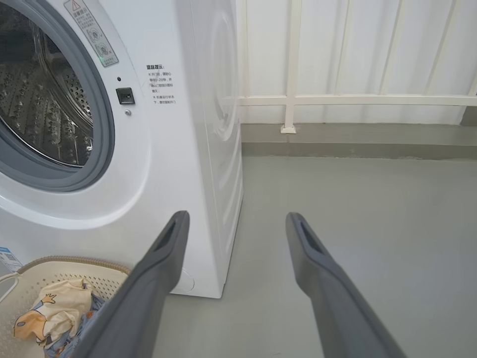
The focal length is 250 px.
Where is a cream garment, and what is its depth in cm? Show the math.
Location: (61, 306)
Opposite edges: (37, 300), (78, 324)
Span in the image = sqrt((78 - 37)**2 + (324 - 300)**2) = 48 px
Physical span ~ 9.2 cm
Distance = focal length * physical span / span in the image = 250 * 9.2 / 48 = 47.9 cm
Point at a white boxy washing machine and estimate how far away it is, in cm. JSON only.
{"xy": [76, 121], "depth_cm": 60.2}
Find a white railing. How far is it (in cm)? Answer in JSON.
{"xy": [290, 100], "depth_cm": 107.2}
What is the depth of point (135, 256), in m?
0.490
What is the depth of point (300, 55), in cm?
106.0
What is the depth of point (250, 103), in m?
1.084
